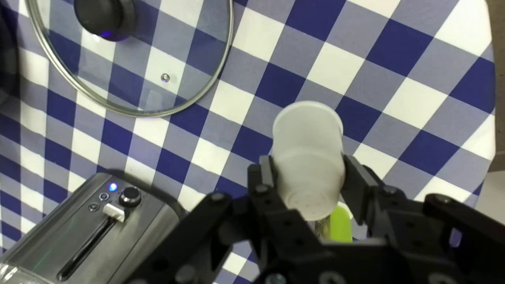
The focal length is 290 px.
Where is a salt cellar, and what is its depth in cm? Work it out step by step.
Location: (309, 157)
Endpoints: (273, 163), (343, 159)
Apparent size = √((343 − 273)² + (163 − 159)²) = 70 px
Physical size ≈ 3.7 cm
Depth = focal length × physical size / apparent size = 290 × 3.7 / 70 = 15.3 cm
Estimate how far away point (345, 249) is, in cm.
9.4
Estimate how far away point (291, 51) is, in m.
0.303
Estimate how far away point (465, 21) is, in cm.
25.8
